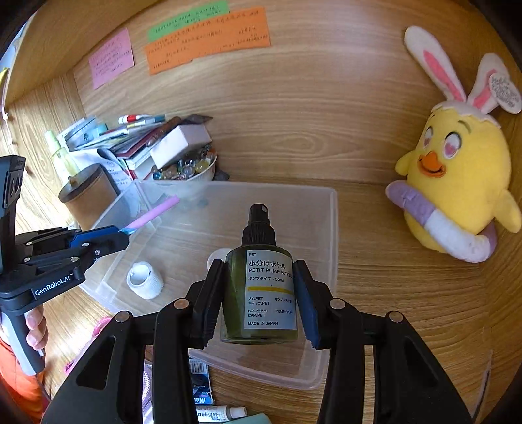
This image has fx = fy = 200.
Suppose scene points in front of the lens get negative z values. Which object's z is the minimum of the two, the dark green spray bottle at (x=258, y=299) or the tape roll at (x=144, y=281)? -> the tape roll
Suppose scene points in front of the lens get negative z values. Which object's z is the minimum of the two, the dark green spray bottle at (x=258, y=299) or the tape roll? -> the tape roll
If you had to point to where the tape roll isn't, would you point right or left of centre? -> right
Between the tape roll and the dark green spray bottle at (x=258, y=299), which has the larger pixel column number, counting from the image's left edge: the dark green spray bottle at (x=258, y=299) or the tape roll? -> the dark green spray bottle
